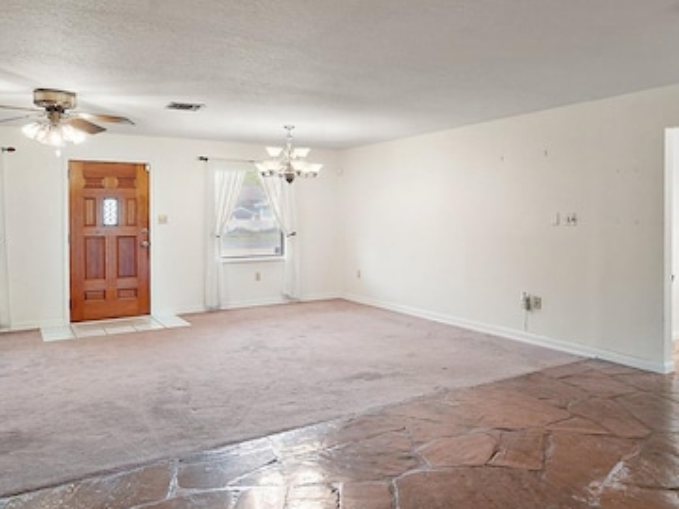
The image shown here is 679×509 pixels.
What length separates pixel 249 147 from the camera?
8.82m

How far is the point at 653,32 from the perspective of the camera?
3080 mm

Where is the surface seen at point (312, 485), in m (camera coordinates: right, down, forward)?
(-0.12, 1.19, 3.04)

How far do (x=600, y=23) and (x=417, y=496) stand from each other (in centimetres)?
273

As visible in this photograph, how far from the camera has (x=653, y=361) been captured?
15.3ft

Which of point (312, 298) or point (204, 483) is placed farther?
point (312, 298)

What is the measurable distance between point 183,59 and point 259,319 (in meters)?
4.44

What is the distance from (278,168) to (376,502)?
16.1ft

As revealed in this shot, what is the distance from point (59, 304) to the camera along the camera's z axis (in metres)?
7.81

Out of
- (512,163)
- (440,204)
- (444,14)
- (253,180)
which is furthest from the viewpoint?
(253,180)

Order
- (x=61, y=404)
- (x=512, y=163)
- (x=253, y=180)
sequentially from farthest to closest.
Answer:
(x=253, y=180) → (x=512, y=163) → (x=61, y=404)

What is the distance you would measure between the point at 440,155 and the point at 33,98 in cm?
440

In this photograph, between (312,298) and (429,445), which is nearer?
(429,445)

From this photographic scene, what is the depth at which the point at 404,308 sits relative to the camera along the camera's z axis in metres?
8.11

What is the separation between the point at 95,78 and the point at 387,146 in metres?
4.51

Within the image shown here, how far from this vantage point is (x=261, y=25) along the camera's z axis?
3.26 metres

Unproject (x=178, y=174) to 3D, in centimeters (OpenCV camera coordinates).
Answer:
(-223, -116, 839)

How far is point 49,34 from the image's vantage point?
3541 millimetres

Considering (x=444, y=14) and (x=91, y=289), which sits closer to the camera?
(x=444, y=14)

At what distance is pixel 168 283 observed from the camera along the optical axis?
27.7 ft

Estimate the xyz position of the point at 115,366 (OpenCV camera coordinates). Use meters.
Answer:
(-2.03, 1.03, 5.68)

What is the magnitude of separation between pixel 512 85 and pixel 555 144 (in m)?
1.27

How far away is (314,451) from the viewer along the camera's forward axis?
3.47 metres
